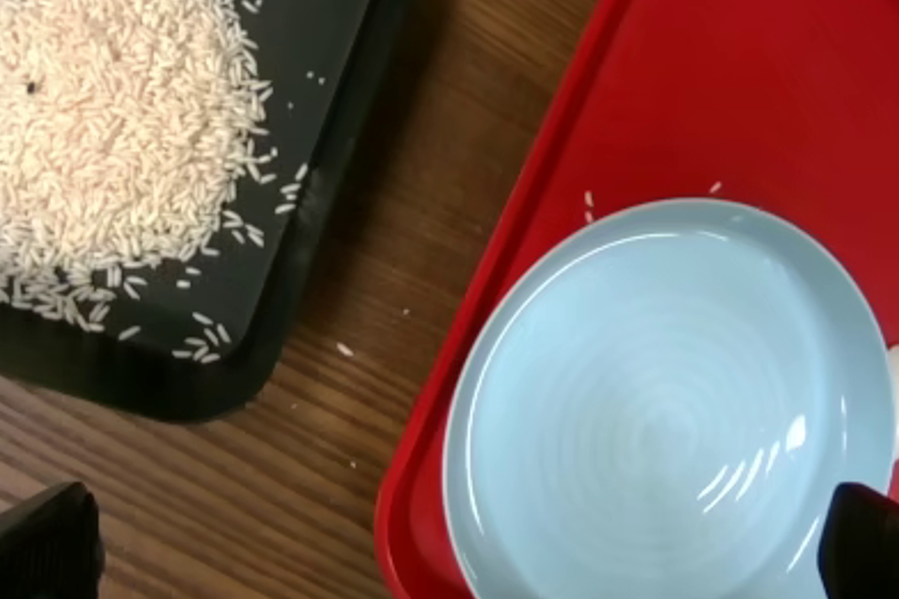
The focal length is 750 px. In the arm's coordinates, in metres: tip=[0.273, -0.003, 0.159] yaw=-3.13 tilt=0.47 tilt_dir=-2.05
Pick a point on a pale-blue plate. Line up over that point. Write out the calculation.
Pale-blue plate: at (673, 407)
Going straight down, the gripper lands at: (348, 333)
Error right in the image ≈ 0.126 m
Error up in the image ≈ -0.031 m
Image right, in the arm's axes = (cos(yaw), sin(yaw)) = (cos(-3.13), sin(-3.13)) = (-1.000, -0.012)
Image up, in the arm's axes = (-sin(yaw), cos(yaw)) = (0.012, -1.000)
Move = error right × image right + error up × image up = 0.126 × (-1.000, -0.012) + (-0.031) × (0.012, -1.000) = (-0.126, 0.029) m
Goal = tip + move = (0.273, -0.003) + (-0.126, 0.029) = (0.147, 0.026) m
Distance to move = √((-0.126)² + 0.029²) = 0.129 m
Lined up before the move (within 0.02 m)? 0.129 ≥ 0.02, so no
